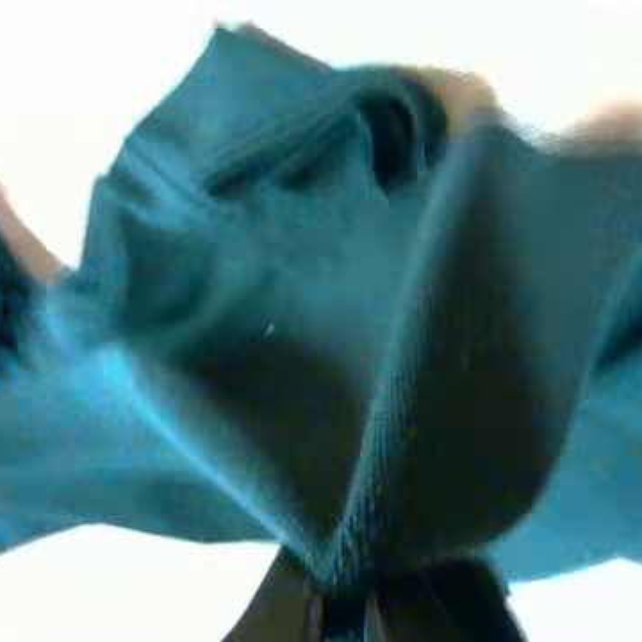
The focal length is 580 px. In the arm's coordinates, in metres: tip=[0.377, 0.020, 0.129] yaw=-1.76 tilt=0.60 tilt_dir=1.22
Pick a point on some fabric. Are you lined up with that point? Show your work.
Fabric: pixel (302, 305)
Where the gripper would land if lowered vertically: (546, 342)
Offset right in the image ≈ -0.119 m
Offset up in the image ≈ -0.019 m, ignoring height (the point only appears above the landing spot because of the viewpoint)
Image right, in the arm's axes = (cos(yaw), sin(yaw)) = (cos(-1.76), sin(-1.76)) = (-0.188, -0.982)
Image up, in the arm's axes = (-sin(yaw), cos(yaw)) = (0.982, -0.188)
Move = offset right · image right + offset up · image up = -0.119 · (-0.188, -0.982) + (-0.019) · (0.982, -0.188) = (0.004, 0.120) m
Target = tip + move = (0.377, 0.020) + (0.004, 0.120) = (0.381, 0.140) m
Length of the move = √(0.004² + 0.120²) = 0.120 m
Lined up (within 0.02 m)? 0.120 ≥ 0.02, so no
